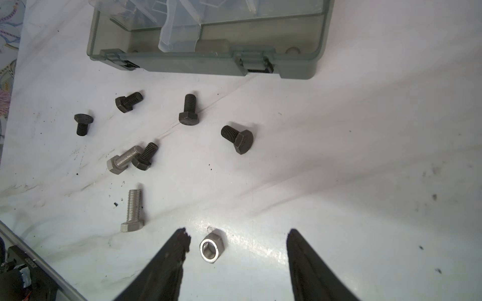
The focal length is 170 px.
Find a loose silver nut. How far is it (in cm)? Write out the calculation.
Location: (212, 247)
Endpoints: (202, 240), (220, 255)
Span in pixels = sqrt((220 - 202)**2 + (255 - 240)**2) = 23 px
True span ~ 2.4 cm
Depth = focal length * true span / span in pixels = 170 * 2.4 / 23 = 17.7 cm
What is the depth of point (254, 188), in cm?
17.9
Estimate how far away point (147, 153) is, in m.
0.225
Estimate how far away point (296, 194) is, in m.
0.163
